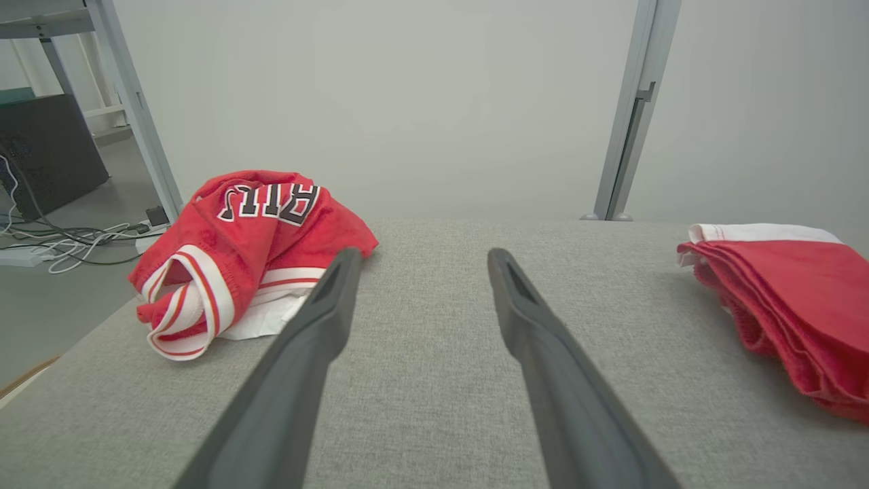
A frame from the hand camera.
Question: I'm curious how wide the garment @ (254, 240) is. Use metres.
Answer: 0.100 m

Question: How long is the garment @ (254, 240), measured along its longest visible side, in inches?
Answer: 6.8 in

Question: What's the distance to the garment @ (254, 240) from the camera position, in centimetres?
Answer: 23.5 cm

